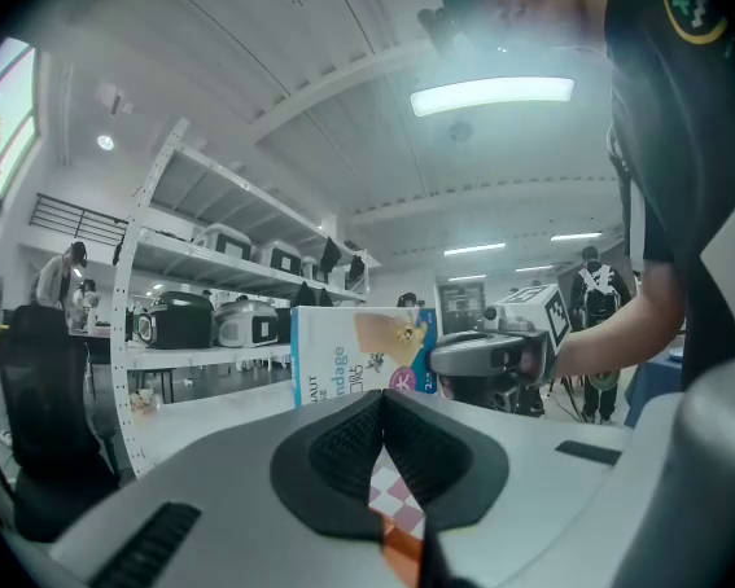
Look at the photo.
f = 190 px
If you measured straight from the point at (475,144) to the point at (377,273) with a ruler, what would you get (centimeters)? 427.6
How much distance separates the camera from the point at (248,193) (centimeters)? 90.7
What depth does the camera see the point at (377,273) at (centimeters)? 570.3
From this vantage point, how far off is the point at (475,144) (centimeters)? 164.0
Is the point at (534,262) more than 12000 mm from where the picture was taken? No.
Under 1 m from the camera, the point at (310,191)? No.
